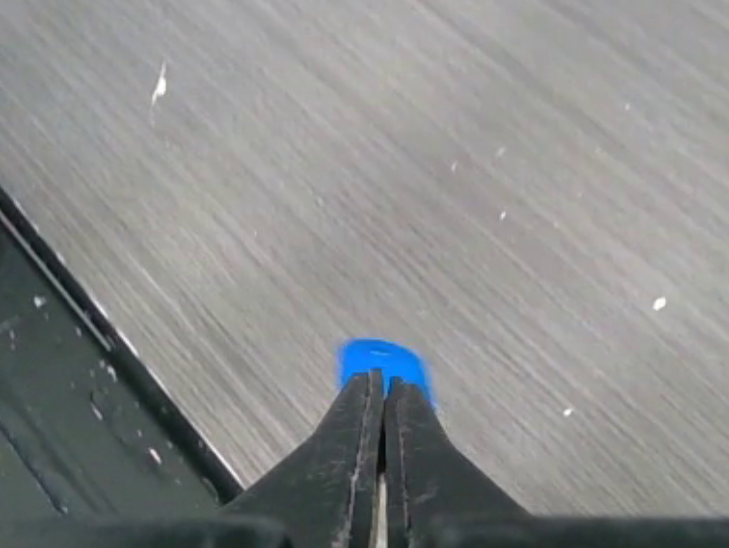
[request] Report the depth value at the spot at pixel 635,244.
A: 16.7 cm B: 23.6 cm C: 33.2 cm D: 11.8 cm
[reply] C: 33.2 cm
[request] How far away from the viewer does the spot at pixel 124,365 sit?
A: 77.2 cm B: 25.7 cm C: 53.5 cm D: 37.0 cm
[reply] D: 37.0 cm
[request] please estimate depth for the spot at pixel 118,344
A: 37.4 cm B: 25.3 cm
[reply] A: 37.4 cm
[request] How far is the spot at pixel 124,365 located from the spot at pixel 118,344?
A: 2.2 cm B: 1.2 cm
[reply] B: 1.2 cm
[request] From where the camera stands, is the spot at pixel 535,118 or the spot at pixel 58,130 closer?
A: the spot at pixel 58,130 B: the spot at pixel 535,118
[reply] B: the spot at pixel 535,118
[request] Depth of the spot at pixel 149,504 from the viewer?
A: 117.4 cm B: 18.7 cm C: 63.6 cm D: 34.5 cm
[reply] D: 34.5 cm
